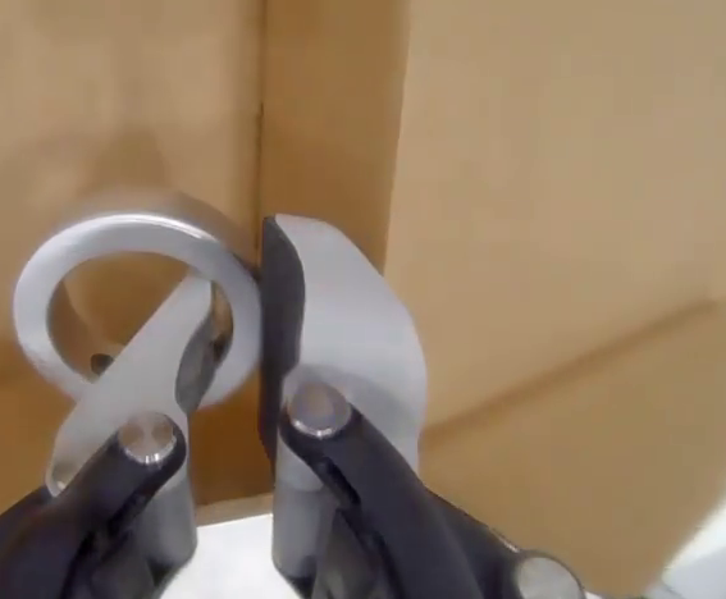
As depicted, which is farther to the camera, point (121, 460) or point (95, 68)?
point (95, 68)

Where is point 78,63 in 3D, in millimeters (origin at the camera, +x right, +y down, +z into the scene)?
(-70, -59, 143)

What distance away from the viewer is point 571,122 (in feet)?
0.502

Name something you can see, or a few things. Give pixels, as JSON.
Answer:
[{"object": "round metal ring", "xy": [129, 227]}]

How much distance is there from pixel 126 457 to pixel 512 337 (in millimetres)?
107

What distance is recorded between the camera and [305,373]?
3.91 inches

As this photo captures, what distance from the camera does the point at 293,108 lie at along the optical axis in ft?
0.496

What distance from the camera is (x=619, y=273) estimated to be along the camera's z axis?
0.193 metres

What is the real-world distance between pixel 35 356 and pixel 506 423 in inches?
4.44

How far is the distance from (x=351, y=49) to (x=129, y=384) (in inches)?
3.15

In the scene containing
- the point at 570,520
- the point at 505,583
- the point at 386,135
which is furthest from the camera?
the point at 570,520

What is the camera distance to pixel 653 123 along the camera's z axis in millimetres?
184

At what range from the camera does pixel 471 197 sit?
0.135 m

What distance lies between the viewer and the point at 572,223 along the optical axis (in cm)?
16.7

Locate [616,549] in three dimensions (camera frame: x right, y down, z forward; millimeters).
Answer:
(52, 51, 137)

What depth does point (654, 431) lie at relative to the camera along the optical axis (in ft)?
0.578

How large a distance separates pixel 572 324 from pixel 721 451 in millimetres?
50

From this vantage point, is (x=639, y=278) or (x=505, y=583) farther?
(x=639, y=278)
